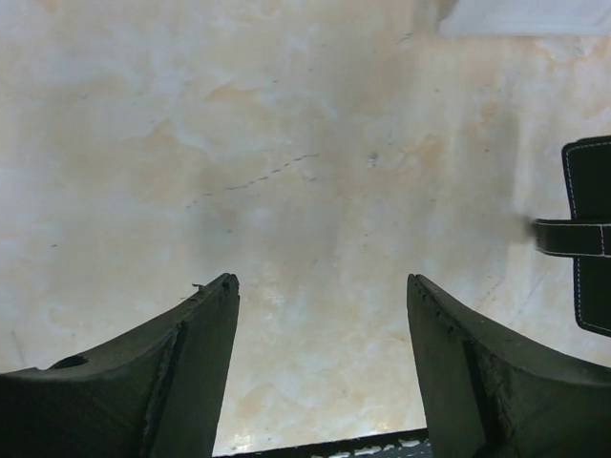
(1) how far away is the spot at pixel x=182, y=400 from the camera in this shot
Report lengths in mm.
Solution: 91
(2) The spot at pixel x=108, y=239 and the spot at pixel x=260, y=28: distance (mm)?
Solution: 111
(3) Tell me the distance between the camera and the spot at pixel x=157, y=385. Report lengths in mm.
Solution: 77
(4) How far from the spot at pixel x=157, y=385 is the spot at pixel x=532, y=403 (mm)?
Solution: 64
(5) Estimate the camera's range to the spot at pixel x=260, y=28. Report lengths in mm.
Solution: 180
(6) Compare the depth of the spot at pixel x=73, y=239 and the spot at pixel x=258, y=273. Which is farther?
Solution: spot at pixel x=258, y=273
